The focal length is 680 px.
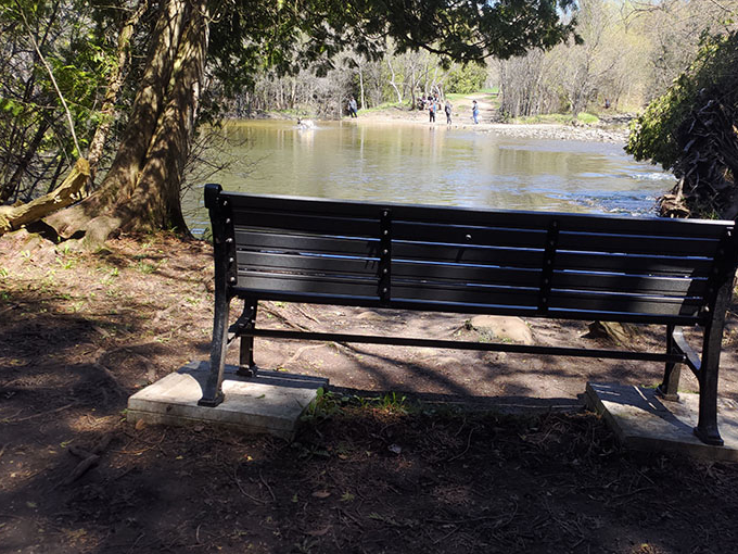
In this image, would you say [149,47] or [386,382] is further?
[149,47]

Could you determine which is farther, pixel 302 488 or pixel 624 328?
pixel 624 328

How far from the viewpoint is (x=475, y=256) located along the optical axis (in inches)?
123

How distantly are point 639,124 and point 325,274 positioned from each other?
13455 mm

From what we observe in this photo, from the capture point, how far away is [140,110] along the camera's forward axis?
769 cm

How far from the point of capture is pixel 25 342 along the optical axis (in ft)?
14.3

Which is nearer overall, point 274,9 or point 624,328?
point 624,328

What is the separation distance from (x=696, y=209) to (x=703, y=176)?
20.1 inches

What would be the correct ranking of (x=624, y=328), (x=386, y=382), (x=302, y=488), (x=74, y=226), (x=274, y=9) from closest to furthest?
(x=302, y=488), (x=386, y=382), (x=624, y=328), (x=74, y=226), (x=274, y=9)

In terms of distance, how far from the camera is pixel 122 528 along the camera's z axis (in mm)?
2501

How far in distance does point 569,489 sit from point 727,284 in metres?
1.18

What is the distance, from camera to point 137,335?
4809 mm

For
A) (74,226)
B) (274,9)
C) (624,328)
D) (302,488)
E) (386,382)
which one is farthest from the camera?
(274,9)

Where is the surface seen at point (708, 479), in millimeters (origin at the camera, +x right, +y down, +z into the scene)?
(1528, 912, 2967)

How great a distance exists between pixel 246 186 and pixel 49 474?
15.0 metres

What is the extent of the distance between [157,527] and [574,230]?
2.13 meters

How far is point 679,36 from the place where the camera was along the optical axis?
17.2 m

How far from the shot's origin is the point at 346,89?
72227mm

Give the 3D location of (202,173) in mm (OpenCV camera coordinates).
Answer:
(-3314, -2066, 13662)

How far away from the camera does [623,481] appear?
294cm

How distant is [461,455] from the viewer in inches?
123

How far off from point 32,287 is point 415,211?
3785 mm

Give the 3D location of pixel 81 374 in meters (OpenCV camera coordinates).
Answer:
(-1.66, 0.56, 3.98)
